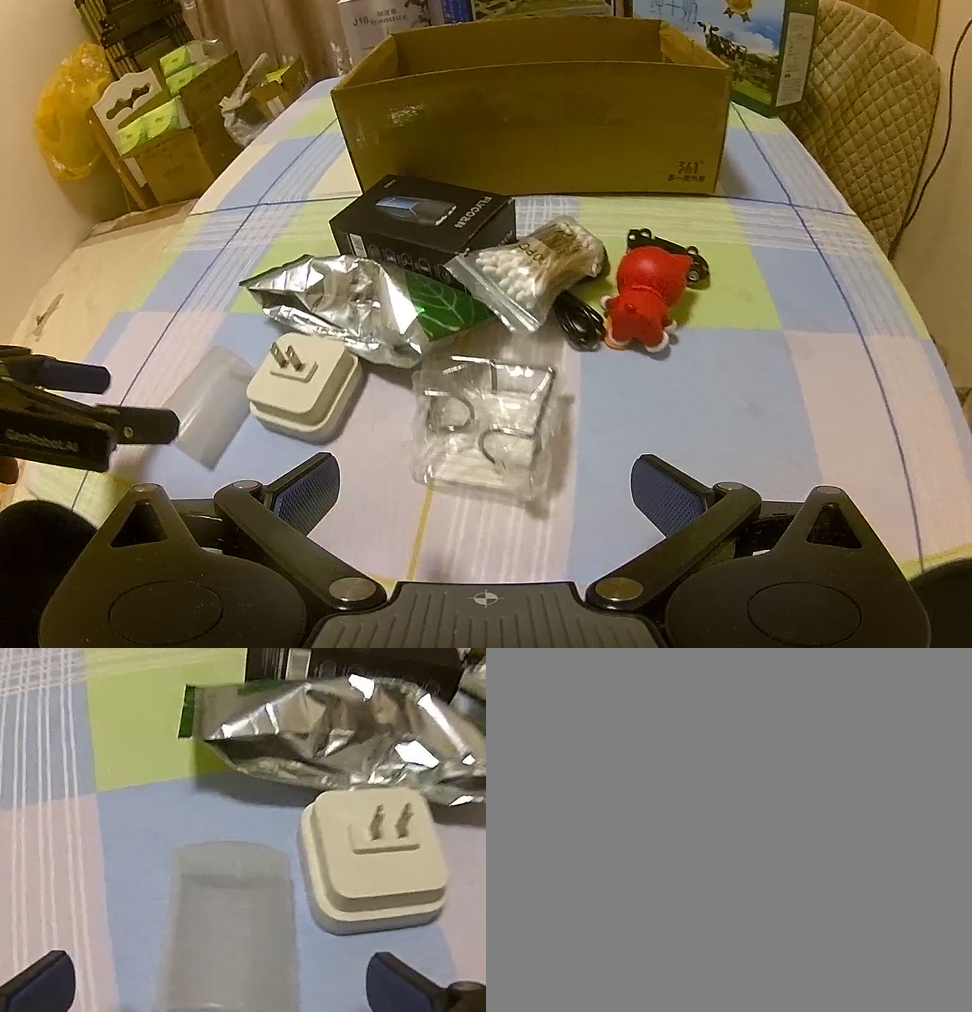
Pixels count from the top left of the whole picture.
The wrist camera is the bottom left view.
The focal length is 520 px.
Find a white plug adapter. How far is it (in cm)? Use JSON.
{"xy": [371, 858], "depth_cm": 21.5}
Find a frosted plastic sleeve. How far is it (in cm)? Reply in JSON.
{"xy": [229, 935], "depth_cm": 20.3}
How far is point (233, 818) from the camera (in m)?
0.259
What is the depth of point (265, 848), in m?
0.248
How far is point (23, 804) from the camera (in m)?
0.262
